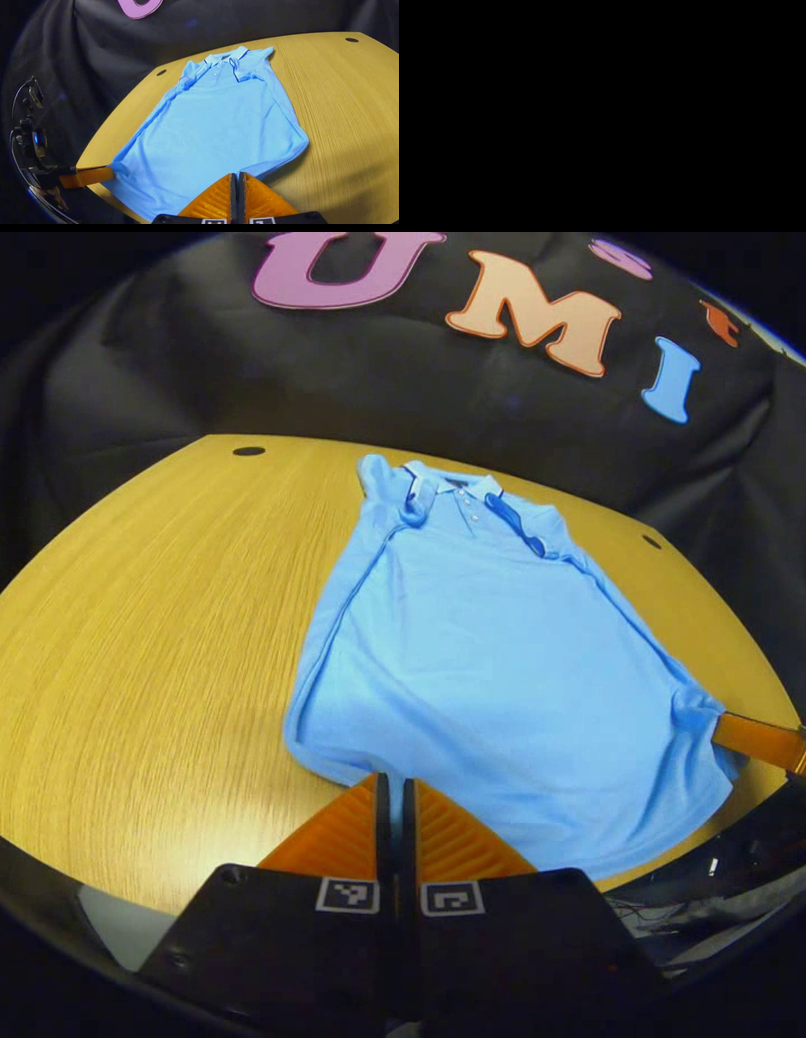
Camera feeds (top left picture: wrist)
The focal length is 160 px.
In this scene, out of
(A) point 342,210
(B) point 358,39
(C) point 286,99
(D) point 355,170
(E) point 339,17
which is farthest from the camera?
(E) point 339,17

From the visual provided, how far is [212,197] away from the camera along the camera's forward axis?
0.341ft

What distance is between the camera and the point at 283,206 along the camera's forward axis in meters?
0.076

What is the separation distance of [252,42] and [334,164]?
2.071 feet

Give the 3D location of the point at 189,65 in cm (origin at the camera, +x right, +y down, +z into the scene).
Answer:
(-4.1, -19.3, 55.7)

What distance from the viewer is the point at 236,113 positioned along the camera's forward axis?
0.294m

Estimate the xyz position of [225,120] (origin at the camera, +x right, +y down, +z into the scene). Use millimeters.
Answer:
(48, 18, 292)

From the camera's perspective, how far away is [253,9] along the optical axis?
48.6 cm

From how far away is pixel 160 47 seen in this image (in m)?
0.738

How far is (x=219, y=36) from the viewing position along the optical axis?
2.052ft

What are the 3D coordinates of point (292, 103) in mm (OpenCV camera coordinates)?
(168, -17, 247)

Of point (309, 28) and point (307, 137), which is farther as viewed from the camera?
point (309, 28)

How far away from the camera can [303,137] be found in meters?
0.181

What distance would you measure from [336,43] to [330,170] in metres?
0.524

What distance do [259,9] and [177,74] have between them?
1.498 feet

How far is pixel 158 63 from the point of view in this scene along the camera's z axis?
2.708 ft

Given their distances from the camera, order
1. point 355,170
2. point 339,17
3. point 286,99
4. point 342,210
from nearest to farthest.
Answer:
point 342,210 < point 355,170 < point 286,99 < point 339,17

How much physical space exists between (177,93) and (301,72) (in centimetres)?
33.7

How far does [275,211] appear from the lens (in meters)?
0.074

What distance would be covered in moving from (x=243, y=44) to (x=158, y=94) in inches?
16.77

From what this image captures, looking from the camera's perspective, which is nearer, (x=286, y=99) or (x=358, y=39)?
(x=286, y=99)

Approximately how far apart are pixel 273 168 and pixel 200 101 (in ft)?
0.844

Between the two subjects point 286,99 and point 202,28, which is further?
point 202,28
